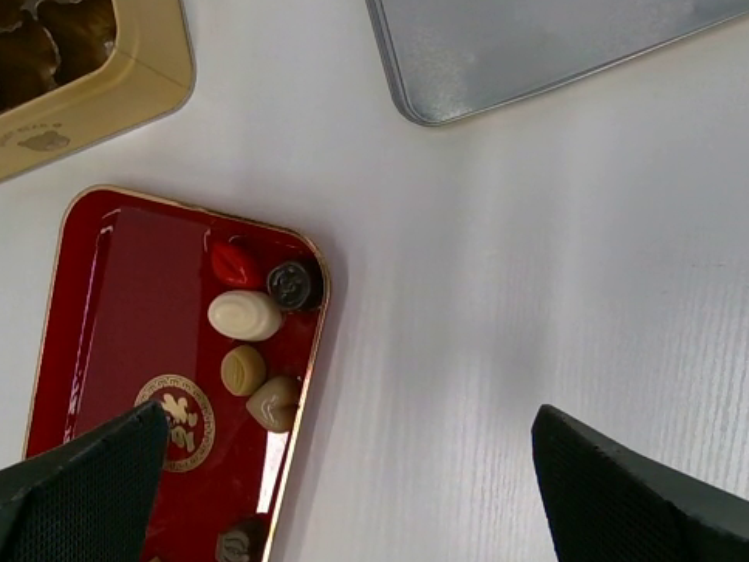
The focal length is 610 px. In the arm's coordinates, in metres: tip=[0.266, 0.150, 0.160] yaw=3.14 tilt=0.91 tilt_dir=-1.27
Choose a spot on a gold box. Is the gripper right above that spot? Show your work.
Gold box: pixel (144, 81)
Going straight down, the gripper lands at: (462, 377)
Error right in the image ~ -0.147 m
Error up in the image ~ 0.144 m
Image right, in the arm's axes = (cos(yaw), sin(yaw)) = (cos(3.14), sin(3.14)) = (-1.000, 0.002)
Image up, in the arm's axes = (-sin(yaw), cos(yaw)) = (-0.002, -1.000)
Move = error right * image right + error up * image up = -0.147 * (-1.000, 0.002) + 0.144 * (-0.002, -1.000) = (0.147, -0.144) m
New position = tip + move = (0.266, 0.150) + (0.147, -0.144) = (0.413, 0.006) m
Length of the move = sqrt(0.147**2 + (-0.144)**2) = 0.206 m
Lined up (within 0.02 m)? 0.206 >= 0.02, so no
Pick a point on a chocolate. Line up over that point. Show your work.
Chocolate: pixel (296, 284)
Going straight down, the gripper lands at: (462, 377)
Error right in the image ~ -0.077 m
Error up in the image ~ 0.045 m
Image right, in the arm's axes = (cos(yaw), sin(yaw)) = (cos(3.14), sin(3.14)) = (-1.000, 0.002)
Image up, in the arm's axes = (-sin(yaw), cos(yaw)) = (-0.002, -1.000)
Move = error right * image right + error up * image up = -0.077 * (-1.000, 0.002) + 0.045 * (-0.002, -1.000) = (0.077, -0.045) m
New position = tip + move = (0.266, 0.150) + (0.077, -0.045) = (0.343, 0.105) m
Length of the move = sqrt(0.077**2 + (-0.045)**2) = 0.089 m
Lined up before moving (within 0.02 m)? 0.089 >= 0.02, so no
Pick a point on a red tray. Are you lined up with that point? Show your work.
Red tray: pixel (130, 338)
Going straight down, the gripper lands at: (462, 377)
Error right in the image ~ -0.189 m
Error up in the image ~ 0.018 m
Image right, in the arm's axes = (cos(yaw), sin(yaw)) = (cos(3.14), sin(3.14)) = (-1.000, 0.002)
Image up, in the arm's axes = (-sin(yaw), cos(yaw)) = (-0.002, -1.000)
Move = error right * image right + error up * image up = -0.189 * (-1.000, 0.002) + 0.018 * (-0.002, -1.000) = (0.189, -0.018) m
New position = tip + move = (0.266, 0.150) + (0.189, -0.018) = (0.455, 0.132) m
Length of the move = sqrt(0.189**2 + (-0.018)**2) = 0.190 m
Lined up (within 0.02 m)? 0.190 >= 0.02, so no
